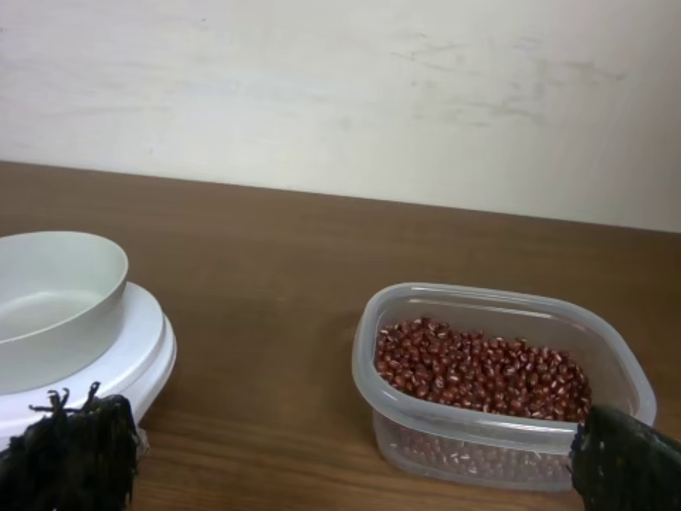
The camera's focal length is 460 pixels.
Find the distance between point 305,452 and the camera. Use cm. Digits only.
28.3
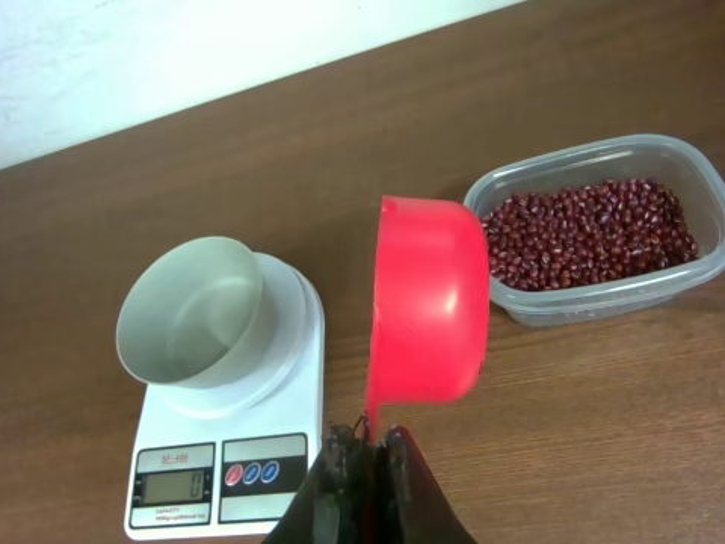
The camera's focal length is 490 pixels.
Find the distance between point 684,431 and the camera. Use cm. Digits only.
29.6
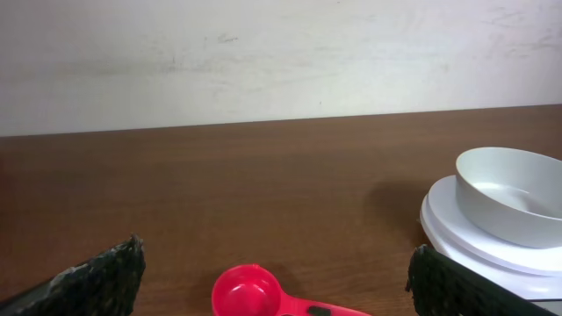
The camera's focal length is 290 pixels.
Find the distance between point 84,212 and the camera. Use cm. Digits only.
37.7
